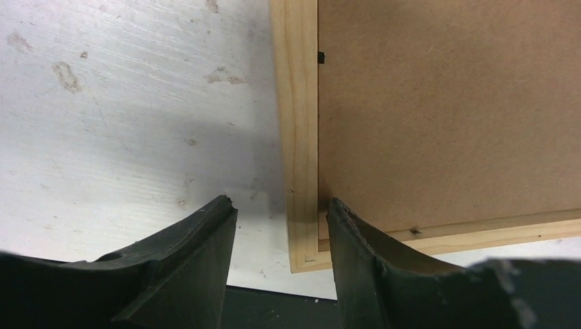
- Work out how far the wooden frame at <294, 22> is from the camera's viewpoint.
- ~10.4 centimeters
